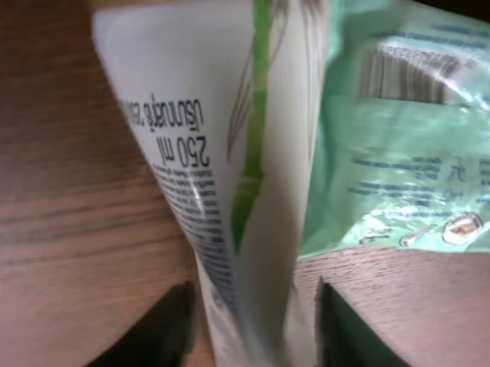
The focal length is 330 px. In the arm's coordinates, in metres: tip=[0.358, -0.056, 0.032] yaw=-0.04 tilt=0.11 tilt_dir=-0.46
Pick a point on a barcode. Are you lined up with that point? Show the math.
Barcode: at (405, 74)
Where the gripper would land: (237, 224)
Offset right in the image ≈ 0.041 m
Offset up in the image ≈ 0.062 m
Image right, in the arm's axes = (cos(yaw), sin(yaw)) = (cos(-0.04), sin(-0.04)) = (0.999, -0.040)
Image up, in the arm's axes = (-sin(yaw), cos(yaw)) = (0.040, 0.999)
Move = offset right · image right + offset up · image up = 0.041 · (0.999, -0.040) + 0.062 · (0.040, 0.999) = (0.043, 0.060) m
Goal = tip + move = (0.358, -0.056) + (0.043, 0.060) = (0.401, 0.004) m
Length of the move = √(0.043² + 0.060²) = 0.074 m
Lined up (within 0.02 m)? 0.074 ≥ 0.02, so no
